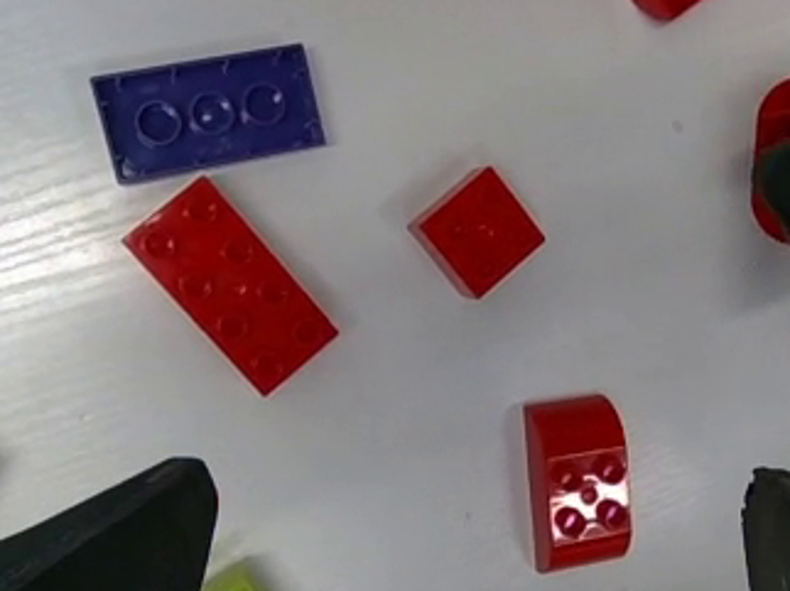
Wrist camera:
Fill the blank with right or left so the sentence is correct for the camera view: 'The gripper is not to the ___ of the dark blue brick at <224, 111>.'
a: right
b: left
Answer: b
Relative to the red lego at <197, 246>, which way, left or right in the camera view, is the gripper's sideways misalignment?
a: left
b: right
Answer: b
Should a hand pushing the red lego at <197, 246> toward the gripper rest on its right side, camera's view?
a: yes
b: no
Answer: b
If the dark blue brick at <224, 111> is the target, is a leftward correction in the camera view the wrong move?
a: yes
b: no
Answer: b
